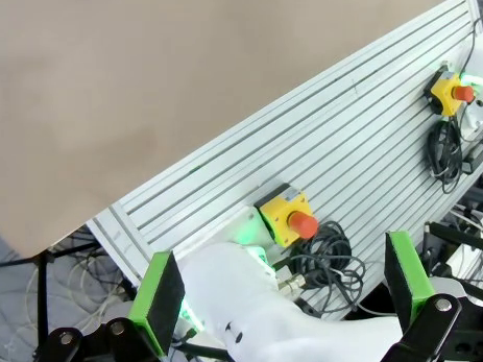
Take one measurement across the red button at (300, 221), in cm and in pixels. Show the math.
Physical size ≈ 5.1 cm
Endpoints: (290, 214), (315, 232)
Size in the image = sqrt((315 - 290)^2 + (232 - 214)^2) = 31 px
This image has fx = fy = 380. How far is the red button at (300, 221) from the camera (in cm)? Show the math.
Distance from the camera = focal length * physical size / size in the image = 380 * 5.1 / 31 = 62.5 cm
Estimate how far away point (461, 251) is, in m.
0.922
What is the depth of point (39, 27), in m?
0.303
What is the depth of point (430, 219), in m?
0.962
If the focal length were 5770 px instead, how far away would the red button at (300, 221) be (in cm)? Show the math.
Distance from the camera = focal length * physical size / size in the image = 5770 * 5.1 / 31 = 949.3 cm
